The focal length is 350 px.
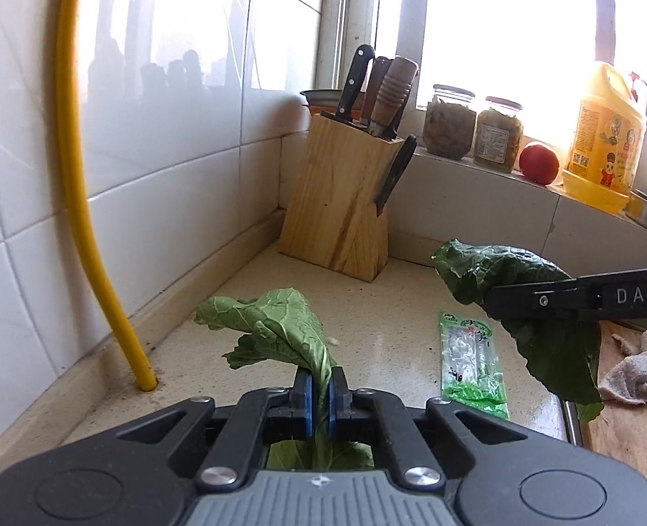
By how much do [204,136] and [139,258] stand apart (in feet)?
0.512

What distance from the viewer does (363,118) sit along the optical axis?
422mm

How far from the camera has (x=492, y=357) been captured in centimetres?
35.9

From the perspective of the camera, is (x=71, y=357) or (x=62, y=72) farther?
(x=71, y=357)

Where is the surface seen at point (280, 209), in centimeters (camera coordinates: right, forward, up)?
(-7.3, 59.1, 9.2)

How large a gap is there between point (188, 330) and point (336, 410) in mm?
314

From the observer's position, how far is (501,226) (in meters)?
0.493

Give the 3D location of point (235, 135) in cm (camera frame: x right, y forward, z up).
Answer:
(-11.2, 42.1, 16.6)

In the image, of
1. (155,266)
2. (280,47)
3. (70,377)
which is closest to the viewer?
(70,377)

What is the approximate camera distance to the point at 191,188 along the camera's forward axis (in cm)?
36.8

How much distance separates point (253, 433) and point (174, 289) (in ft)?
1.086

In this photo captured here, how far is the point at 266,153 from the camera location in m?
0.509

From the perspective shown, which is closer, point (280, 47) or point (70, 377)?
point (70, 377)

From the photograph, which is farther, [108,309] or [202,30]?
[202,30]

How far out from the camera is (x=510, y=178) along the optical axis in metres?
0.459

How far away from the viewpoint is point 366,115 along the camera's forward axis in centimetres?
41.6

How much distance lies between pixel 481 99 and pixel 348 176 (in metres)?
0.269

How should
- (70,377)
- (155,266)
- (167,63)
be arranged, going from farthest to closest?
(155,266), (167,63), (70,377)

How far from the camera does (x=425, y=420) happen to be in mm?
84

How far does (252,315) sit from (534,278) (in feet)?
0.520

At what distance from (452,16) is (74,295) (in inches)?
27.34

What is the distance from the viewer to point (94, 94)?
0.211 meters

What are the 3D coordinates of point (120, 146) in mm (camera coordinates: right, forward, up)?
(-176, 256, 105)
